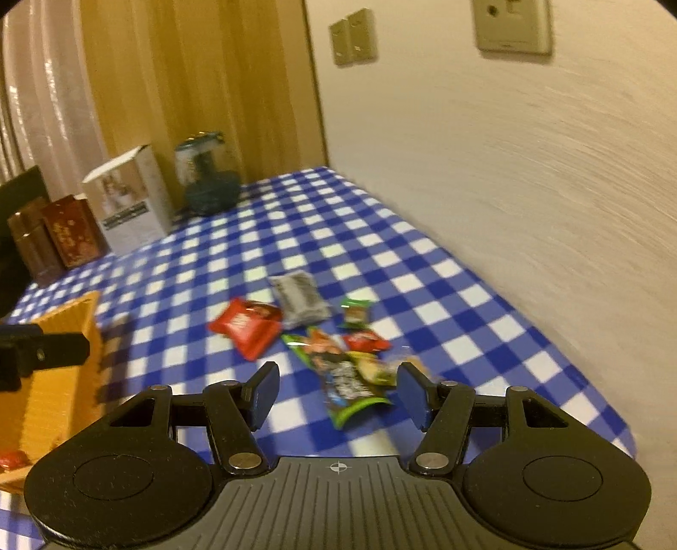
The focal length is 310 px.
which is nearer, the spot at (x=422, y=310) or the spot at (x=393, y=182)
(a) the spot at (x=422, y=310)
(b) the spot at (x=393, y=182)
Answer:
a
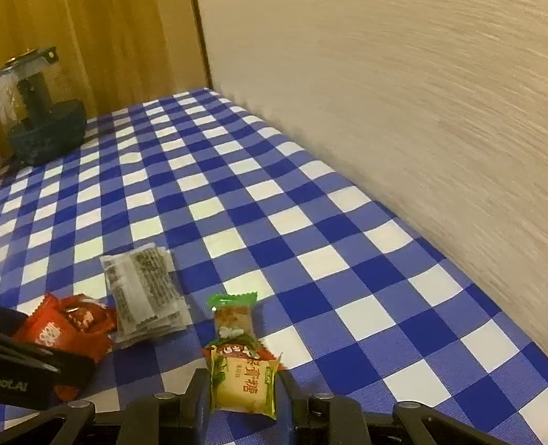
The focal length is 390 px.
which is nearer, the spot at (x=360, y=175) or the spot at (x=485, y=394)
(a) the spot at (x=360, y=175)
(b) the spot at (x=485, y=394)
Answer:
b
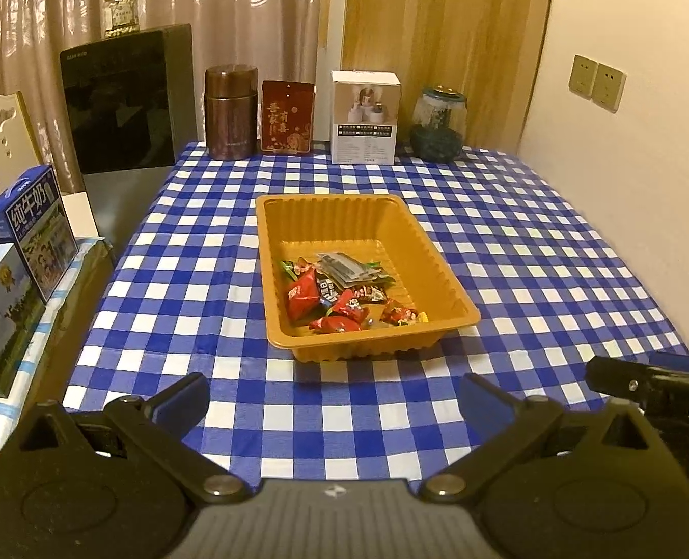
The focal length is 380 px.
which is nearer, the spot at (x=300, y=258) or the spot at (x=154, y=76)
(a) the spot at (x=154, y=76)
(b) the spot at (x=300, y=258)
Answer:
b
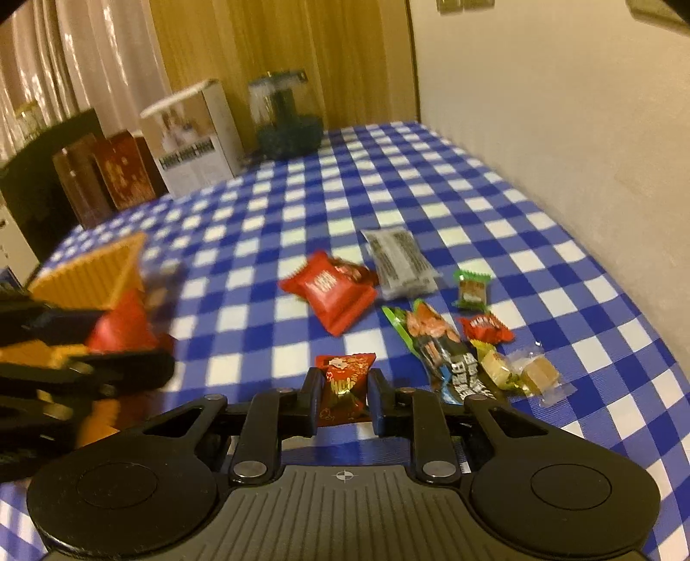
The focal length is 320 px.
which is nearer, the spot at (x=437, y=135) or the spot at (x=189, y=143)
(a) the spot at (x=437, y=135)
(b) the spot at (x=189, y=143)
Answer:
b
